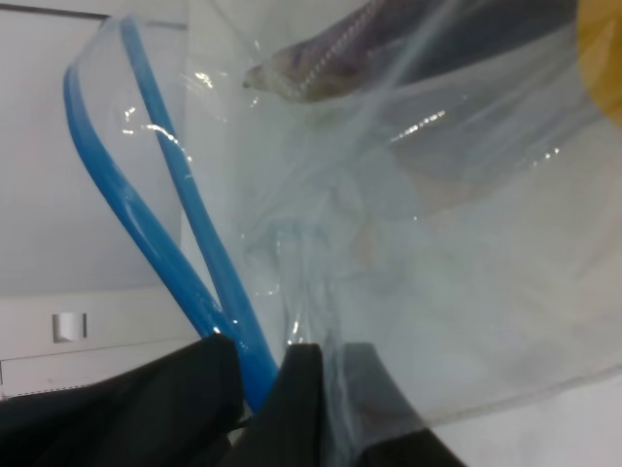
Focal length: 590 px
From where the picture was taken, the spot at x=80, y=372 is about 134.1cm away.
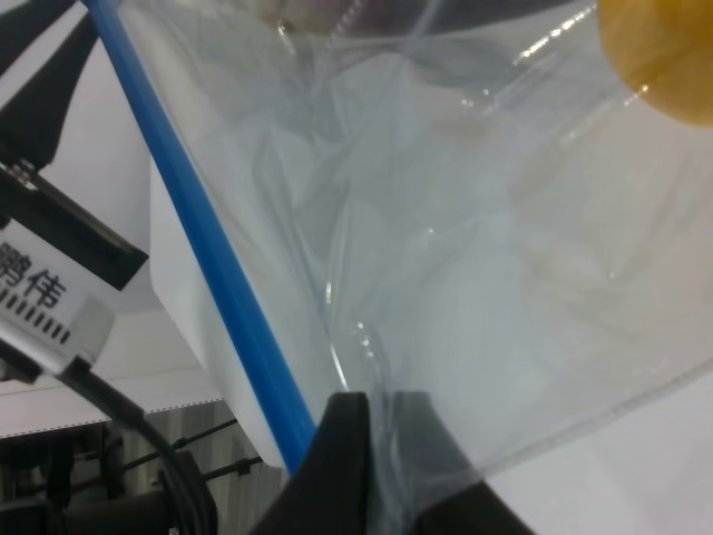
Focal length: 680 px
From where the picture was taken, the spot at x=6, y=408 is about 129.6cm away.
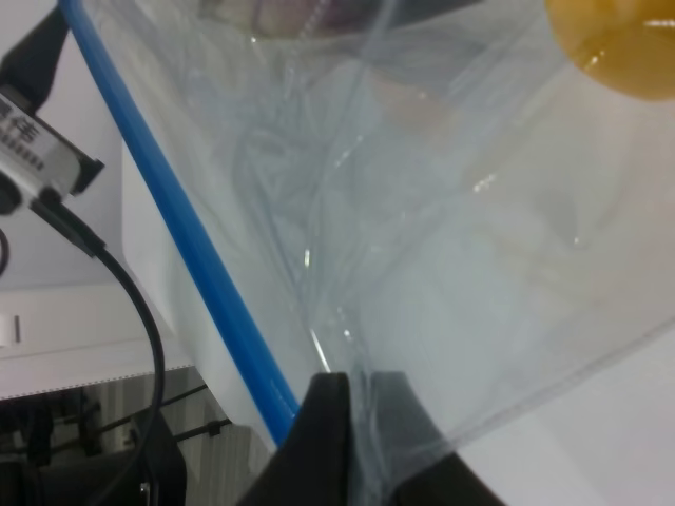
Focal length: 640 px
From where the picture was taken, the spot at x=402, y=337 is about 30.4cm away.
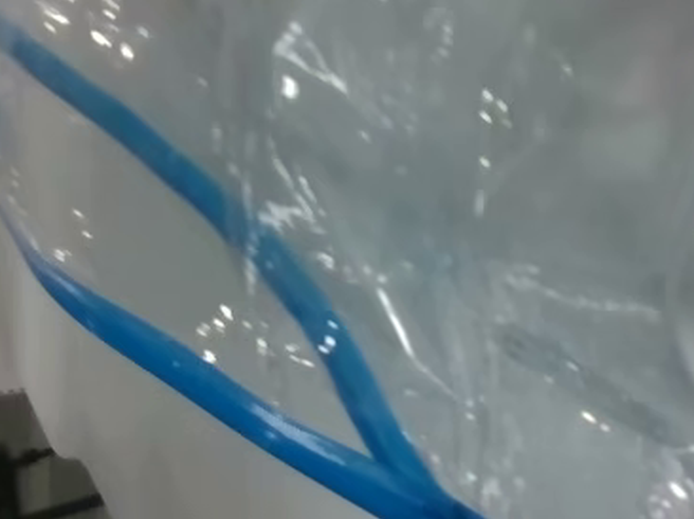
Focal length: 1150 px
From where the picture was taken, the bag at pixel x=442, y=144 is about 23.8cm away.
